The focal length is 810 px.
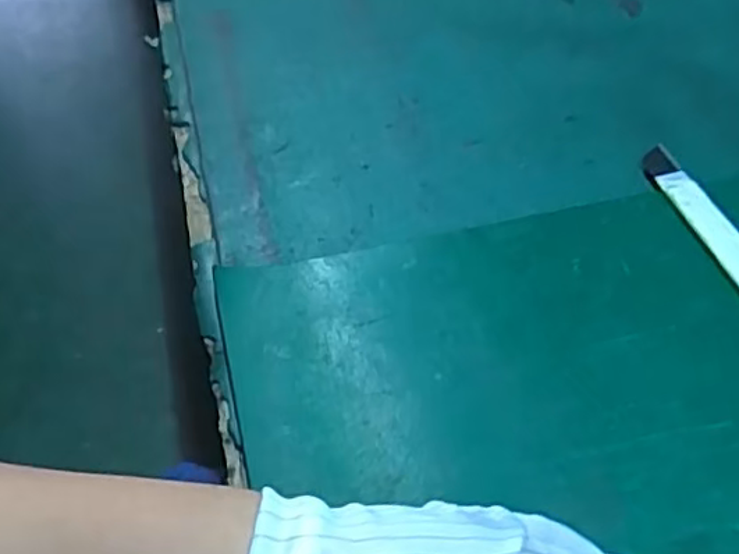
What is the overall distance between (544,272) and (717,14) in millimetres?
278

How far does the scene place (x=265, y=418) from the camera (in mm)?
377

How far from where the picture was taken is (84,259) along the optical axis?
4.888ft

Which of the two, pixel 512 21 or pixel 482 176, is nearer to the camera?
pixel 482 176

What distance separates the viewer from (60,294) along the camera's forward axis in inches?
58.96

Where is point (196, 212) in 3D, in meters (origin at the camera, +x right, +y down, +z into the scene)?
(-0.104, -0.037, 0.483)

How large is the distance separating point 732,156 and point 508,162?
5.09 inches

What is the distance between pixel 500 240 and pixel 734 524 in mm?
188

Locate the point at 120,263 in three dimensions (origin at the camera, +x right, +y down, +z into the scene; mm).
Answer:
(-469, -22, 1497)

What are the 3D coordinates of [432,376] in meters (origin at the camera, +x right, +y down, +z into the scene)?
(0.030, 0.050, 0.397)

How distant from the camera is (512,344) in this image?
1.345 ft

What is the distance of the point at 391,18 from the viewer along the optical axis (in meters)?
0.620

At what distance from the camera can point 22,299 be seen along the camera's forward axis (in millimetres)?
1503

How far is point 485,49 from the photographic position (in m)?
0.592

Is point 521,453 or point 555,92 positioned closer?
point 521,453

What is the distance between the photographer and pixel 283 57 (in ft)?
1.943

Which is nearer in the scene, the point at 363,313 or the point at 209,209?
the point at 363,313

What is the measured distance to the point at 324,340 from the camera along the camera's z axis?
412mm

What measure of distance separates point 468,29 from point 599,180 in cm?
18.2

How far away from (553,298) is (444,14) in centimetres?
28.3

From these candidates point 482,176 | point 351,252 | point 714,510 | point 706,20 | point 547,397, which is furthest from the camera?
point 706,20

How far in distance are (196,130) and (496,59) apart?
0.690 feet

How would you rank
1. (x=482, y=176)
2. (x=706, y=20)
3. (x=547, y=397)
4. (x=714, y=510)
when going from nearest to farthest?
(x=714, y=510)
(x=547, y=397)
(x=482, y=176)
(x=706, y=20)
